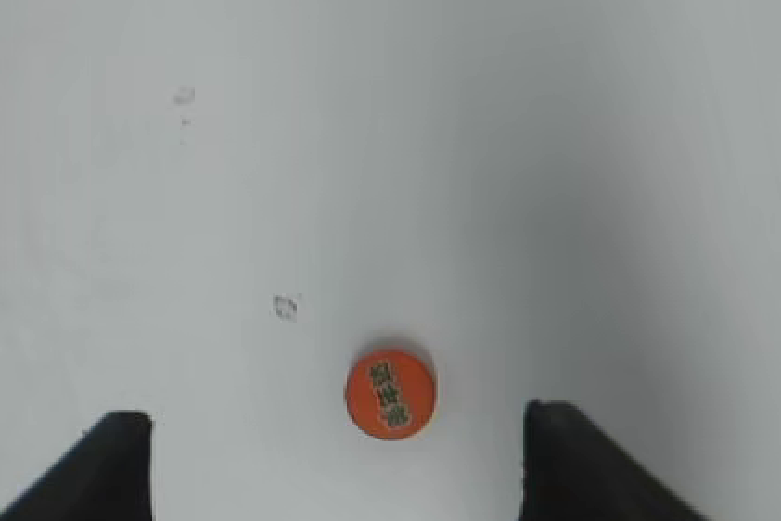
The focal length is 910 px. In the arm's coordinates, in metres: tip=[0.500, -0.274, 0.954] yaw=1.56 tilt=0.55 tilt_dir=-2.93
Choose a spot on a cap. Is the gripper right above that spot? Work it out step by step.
Cap: at (390, 392)
Where the gripper would land: (397, 428)
Error right in the picture ~ -0.002 m
Error up in the picture ~ 0.011 m
Picture right, in the arm's axes = (cos(yaw), sin(yaw)) = (cos(1.56), sin(1.56)) = (0.011, 1.000)
Picture up, in the arm's axes = (-sin(yaw), cos(yaw)) = (-1.000, 0.011)
Move = error right * picture right + error up * picture up = -0.002 * (0.011, 1.000) + 0.011 * (-1.000, 0.011) = (-0.011, -0.002) m
New position = tip + move = (0.500, -0.274) + (-0.011, -0.002) = (0.489, -0.276) m
Distance to move = sqrt((-0.011)**2 + (-0.002)**2) = 0.011 m
Lined up (within 0.02 m)? 0.011 < 0.02, so yes
